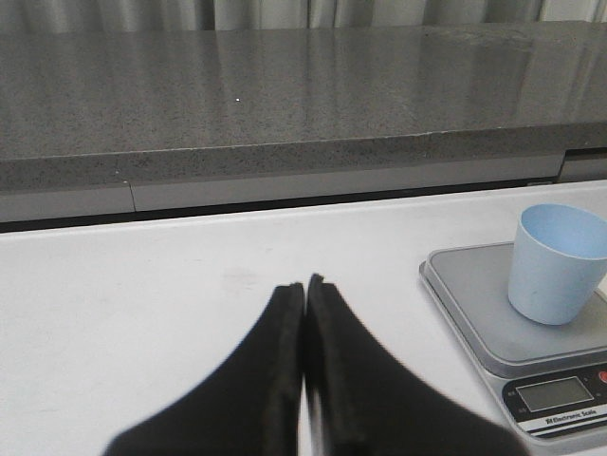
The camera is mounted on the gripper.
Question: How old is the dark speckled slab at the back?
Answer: I can't tell its age by looking.

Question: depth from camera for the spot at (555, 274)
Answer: 35 centimetres

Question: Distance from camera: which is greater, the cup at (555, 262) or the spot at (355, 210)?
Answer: The spot at (355, 210)

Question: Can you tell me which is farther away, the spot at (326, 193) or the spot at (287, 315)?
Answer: The spot at (326, 193)

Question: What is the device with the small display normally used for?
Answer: It's normally used for weighing things.

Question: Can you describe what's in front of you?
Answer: I see a white surface with a light blue cup standing on a grey electronic scale at the right. A dark speckled countertop or ledge runs across the back, and the dark tips of my gripper show at the bottom. Most of the white surface is empty.

